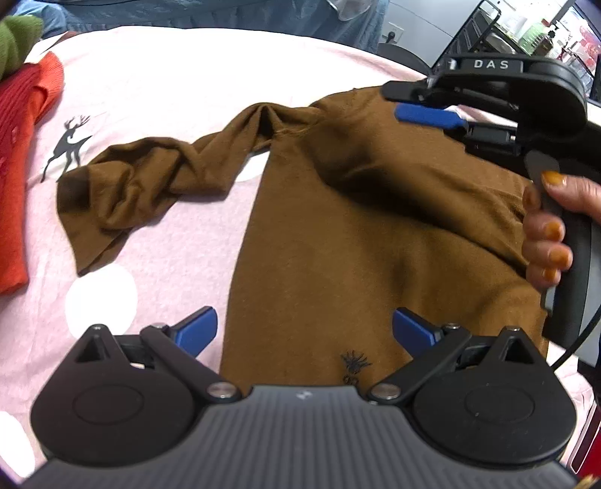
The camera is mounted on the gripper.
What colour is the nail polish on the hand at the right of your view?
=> The nail polish is orange.
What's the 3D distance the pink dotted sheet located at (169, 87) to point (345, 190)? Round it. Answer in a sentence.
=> It comes to 26cm.
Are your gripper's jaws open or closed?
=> Open
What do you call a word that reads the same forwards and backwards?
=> It is called a palindrome.
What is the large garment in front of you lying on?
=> It is lying on a pale pink sheet with white dots.
